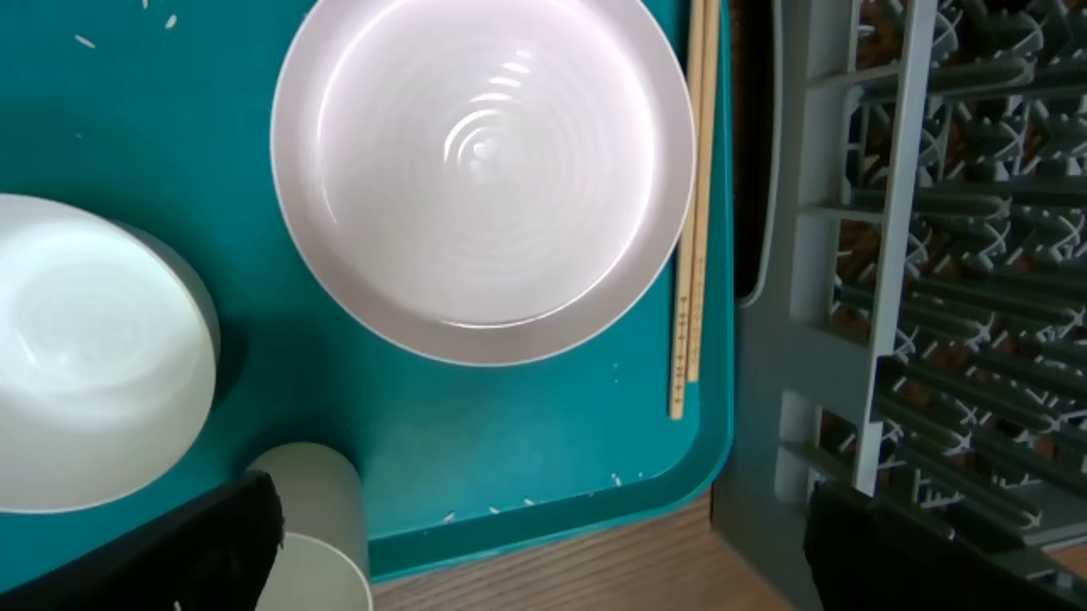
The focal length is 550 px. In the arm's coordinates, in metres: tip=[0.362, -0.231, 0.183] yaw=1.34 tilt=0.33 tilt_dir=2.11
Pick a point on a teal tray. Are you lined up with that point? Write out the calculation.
Teal tray: pixel (138, 112)
Spot straight below the gripper: (454, 293)
Gap right in the image ≈ -0.126 m
Gap up in the image ≈ 0.080 m
Image right, in the arm's axes = (cos(yaw), sin(yaw)) = (cos(1.34), sin(1.34)) = (0.229, 0.973)
Image up, in the arm's axes = (-sin(yaw), cos(yaw)) = (-0.973, 0.229)
Move = gap right × image right + gap up × image up = -0.126 × (0.229, 0.973) + 0.080 × (-0.973, 0.229) = (-0.107, -0.104) m
Target = tip + move = (0.362, -0.231) + (-0.107, -0.104) = (0.255, -0.335) m
Length of the move = √((-0.107)² + (-0.104)²) = 0.149 m
Lined up (within 0.02 m)? 0.149 ≥ 0.02, so no
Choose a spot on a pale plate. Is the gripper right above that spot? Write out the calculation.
Pale plate: pixel (484, 126)
Spot straight below the gripper: (454, 293)
Gap right in the image ≈ 0.017 m
Gap up in the image ≈ 0.078 m
Image right, in the arm's axes = (cos(yaw), sin(yaw)) = (cos(1.34), sin(1.34)) = (0.229, 0.973)
Image up, in the arm's axes = (-sin(yaw), cos(yaw)) = (-0.973, 0.229)
Move = gap right × image right + gap up × image up = 0.017 × (0.229, 0.973) + 0.078 × (-0.973, 0.229) = (-0.072, 0.034) m
Target = tip + move = (0.362, -0.231) + (-0.072, 0.034) = (0.290, -0.197) m
Length of the move = √((-0.072)² + 0.034²) = 0.080 m
Lined up (within 0.02 m)? 0.080 ≥ 0.02, so no
